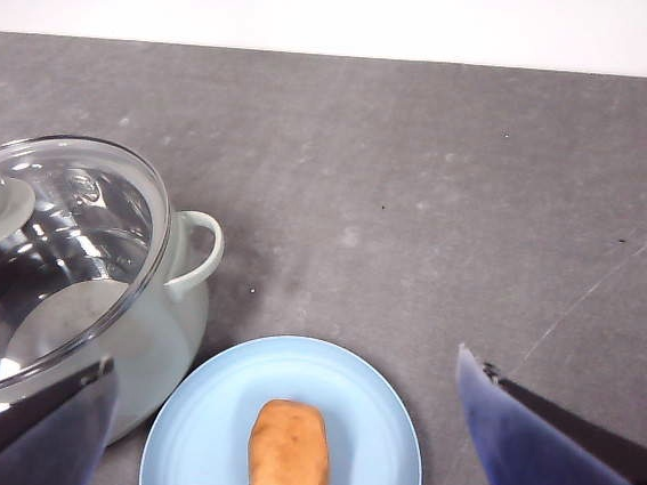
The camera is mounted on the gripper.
- To close the horizontal gap between the lid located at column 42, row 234 and the gripper by moving only the gripper, should it be shifted left or right?
a: left
b: right
- a: left
- If you ran np.fliplr on the photo, which side would the lid appear on, right or left?
a: left
b: right
- b: right
